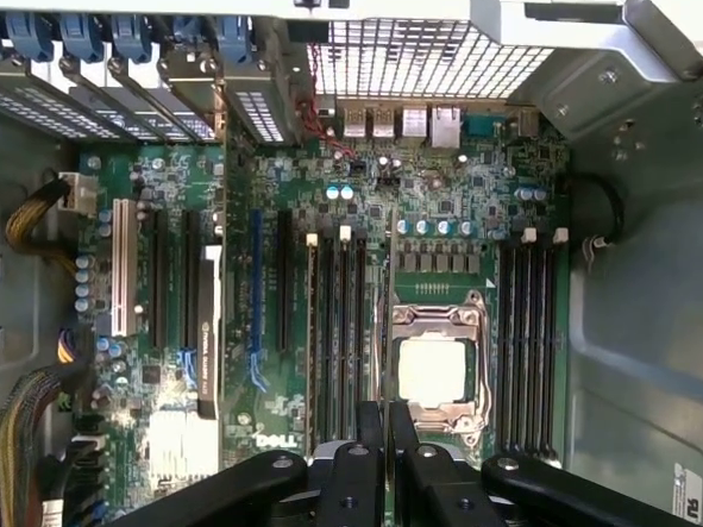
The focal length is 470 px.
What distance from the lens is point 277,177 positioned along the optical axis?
30.6 cm

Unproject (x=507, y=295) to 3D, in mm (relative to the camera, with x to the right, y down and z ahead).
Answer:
(101, 21, 304)

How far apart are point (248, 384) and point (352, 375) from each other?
67 mm

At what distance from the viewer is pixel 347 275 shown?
0.302m

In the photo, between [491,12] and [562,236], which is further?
[562,236]

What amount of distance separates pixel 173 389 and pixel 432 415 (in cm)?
17.0

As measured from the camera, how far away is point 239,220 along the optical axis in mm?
257

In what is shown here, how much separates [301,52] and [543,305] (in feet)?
0.701

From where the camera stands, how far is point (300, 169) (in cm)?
30.6

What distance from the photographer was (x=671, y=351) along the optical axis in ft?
0.689

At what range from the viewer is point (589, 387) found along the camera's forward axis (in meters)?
0.285

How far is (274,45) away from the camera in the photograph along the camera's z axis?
19.9 centimetres

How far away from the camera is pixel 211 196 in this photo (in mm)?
305

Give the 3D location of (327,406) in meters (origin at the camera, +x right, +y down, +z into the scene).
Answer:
(-0.016, 0.092, 0.301)

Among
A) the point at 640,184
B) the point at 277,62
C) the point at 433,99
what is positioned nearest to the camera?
the point at 277,62

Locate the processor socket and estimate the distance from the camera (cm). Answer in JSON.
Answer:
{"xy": [437, 368], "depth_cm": 30.0}

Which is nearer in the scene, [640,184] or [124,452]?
[640,184]
